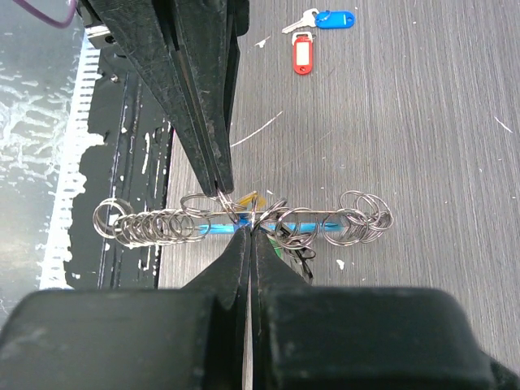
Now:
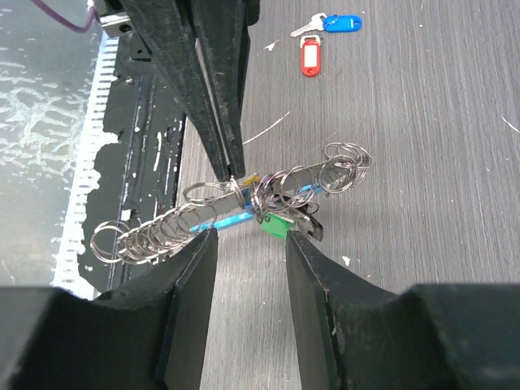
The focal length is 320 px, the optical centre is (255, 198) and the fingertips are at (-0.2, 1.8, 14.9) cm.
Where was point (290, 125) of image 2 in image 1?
[282, 125]
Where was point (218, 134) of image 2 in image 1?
[205, 151]
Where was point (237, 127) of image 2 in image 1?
[224, 145]
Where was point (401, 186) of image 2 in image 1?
[395, 188]
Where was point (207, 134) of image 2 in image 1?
[194, 151]
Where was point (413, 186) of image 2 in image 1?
[407, 187]
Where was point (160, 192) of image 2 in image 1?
[149, 196]
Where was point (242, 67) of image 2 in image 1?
[230, 80]
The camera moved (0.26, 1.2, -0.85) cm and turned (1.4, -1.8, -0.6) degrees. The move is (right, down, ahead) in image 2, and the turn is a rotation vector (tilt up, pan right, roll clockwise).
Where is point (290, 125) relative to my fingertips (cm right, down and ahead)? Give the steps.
Match in image 1: (282, 125)
Lens distortion: small
Corrected for the turn = (282, 125) rotated by (-1.4, 1.8, 0.6) degrees = (293, 133)
Parallax in y = 133 - 125 = 8 px, too small to triangulate
Depth ~ 37.7 cm
Right of the camera = (x - centre x) * depth / focal length = (290 - 255) * 37.7 / 320 = 4.1 cm
Down from the camera = (y - centre y) * depth / focal length = (125 - 198) * 37.7 / 320 = -8.6 cm
From the fingertips = (right, down, depth) - fingertips = (4.1, -8.6, 37.7) - (-0.2, 1.8, 14.9) = (4.3, -10.4, 22.8) cm
Between the fingers? no
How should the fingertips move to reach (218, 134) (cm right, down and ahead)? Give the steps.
Match in image 1: (205, 151)
Lens distortion: small
Corrected for the turn = (205, 151) rotated by (-1.4, 1.8, 0.6) degrees = (216, 159)
Parallax in y = 159 - 134 = 25 px
Pixels from centre = 159 - 198 = -39 px
Depth = (focal length * move down - pixels from centre * move ahead) / parallax = (320 * 1.2 - (-39) * (-0.85)) / 25 = (384 - 33.15) / 25 = 350.85 / 25 = 14.0 cm
Right of the camera = (x - centre x) * depth / focal length = (218 - 255) * 14.0 / 320 = -1.6 cm
Down from the camera = (y - centre y) * depth / focal length = (134 - 198) * 14.0 / 320 = -2.8 cm
From the fingertips = (right, down, depth) - fingertips = (-1.6, -2.8, 14.0) - (-0.2, 1.8, 14.9) = (-1.4, -4.6, -0.9) cm
Between the fingers? no
